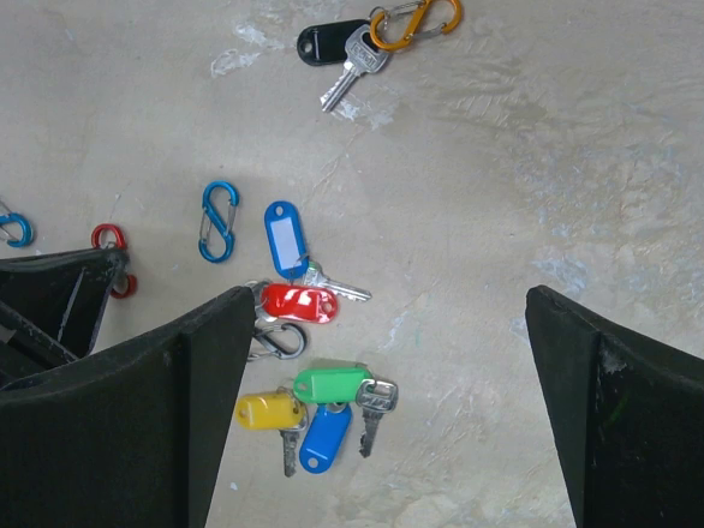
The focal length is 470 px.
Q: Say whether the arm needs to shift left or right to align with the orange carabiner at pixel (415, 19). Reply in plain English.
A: Right.
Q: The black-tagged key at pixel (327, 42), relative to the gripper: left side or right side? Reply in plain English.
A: Confirmed: left.
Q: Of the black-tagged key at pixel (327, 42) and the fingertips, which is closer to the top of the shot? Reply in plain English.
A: The black-tagged key at pixel (327, 42) is closer to the top edge than the fingertips.
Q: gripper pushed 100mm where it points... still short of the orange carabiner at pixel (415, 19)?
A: yep
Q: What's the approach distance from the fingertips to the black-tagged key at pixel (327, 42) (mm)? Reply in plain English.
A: Roughly 181mm.
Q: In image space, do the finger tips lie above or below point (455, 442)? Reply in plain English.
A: The finger tips appear above point (455, 442) in the picture.
